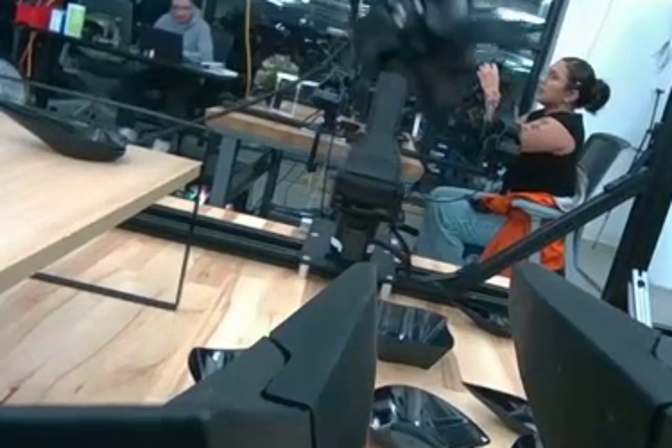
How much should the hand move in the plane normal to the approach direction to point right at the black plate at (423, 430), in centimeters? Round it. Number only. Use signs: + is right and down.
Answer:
1, 26
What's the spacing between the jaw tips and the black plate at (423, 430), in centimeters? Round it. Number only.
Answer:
37
